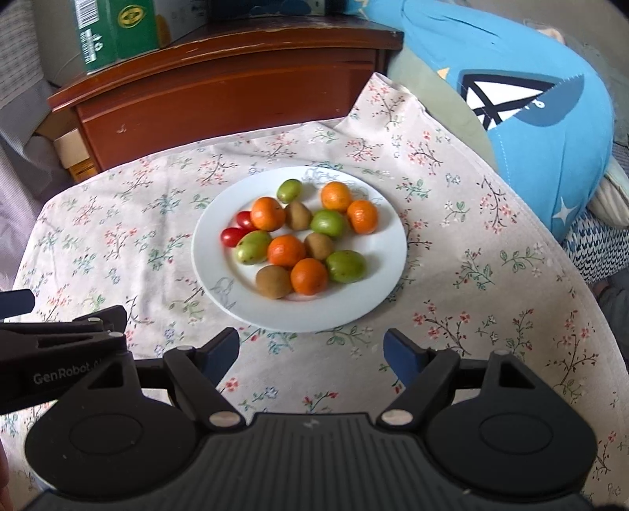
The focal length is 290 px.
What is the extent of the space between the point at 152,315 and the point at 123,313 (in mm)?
88

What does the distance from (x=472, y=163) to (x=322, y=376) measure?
0.782 ft

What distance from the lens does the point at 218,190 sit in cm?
33.4

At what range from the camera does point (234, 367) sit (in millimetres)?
212

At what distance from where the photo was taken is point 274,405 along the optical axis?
19.4 centimetres

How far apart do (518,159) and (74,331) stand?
0.321m

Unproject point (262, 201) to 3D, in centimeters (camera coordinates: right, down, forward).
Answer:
(-4.4, -5.7, 25.9)

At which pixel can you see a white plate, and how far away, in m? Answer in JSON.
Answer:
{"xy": [369, 291], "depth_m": 0.241}

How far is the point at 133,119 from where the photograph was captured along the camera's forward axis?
0.314 m

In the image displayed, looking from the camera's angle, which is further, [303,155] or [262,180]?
[303,155]

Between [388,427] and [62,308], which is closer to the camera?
[388,427]

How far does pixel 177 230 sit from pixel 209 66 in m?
0.213

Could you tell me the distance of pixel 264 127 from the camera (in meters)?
0.391

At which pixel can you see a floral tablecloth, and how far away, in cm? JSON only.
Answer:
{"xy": [471, 244], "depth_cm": 26.0}

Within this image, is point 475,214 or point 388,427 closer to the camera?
point 388,427

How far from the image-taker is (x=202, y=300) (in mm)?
248

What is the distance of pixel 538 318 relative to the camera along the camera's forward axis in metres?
0.206

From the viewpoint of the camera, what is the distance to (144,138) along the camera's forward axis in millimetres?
344

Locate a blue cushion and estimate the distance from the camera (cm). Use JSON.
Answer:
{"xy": [530, 98], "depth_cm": 15.6}

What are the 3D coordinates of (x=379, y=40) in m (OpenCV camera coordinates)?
(0.091, -0.297, 0.297)
